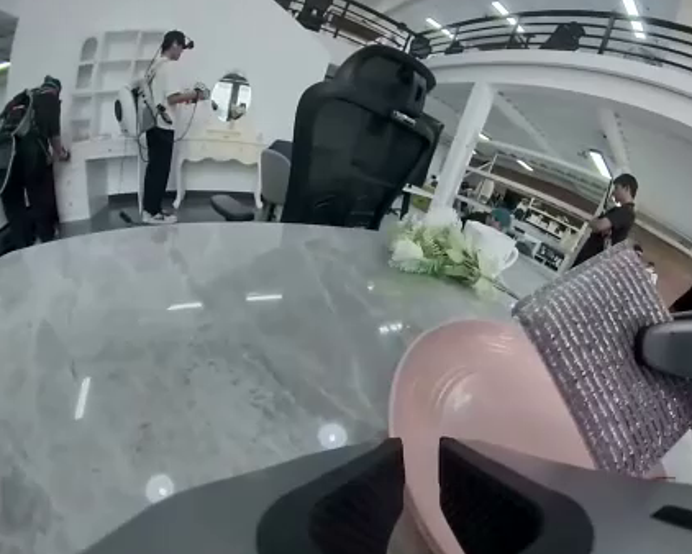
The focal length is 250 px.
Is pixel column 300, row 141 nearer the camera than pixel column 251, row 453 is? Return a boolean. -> False
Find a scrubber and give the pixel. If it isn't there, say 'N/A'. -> column 604, row 359
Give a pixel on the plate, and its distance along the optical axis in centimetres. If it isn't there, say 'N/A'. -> column 487, row 402, 16.1 centimetres
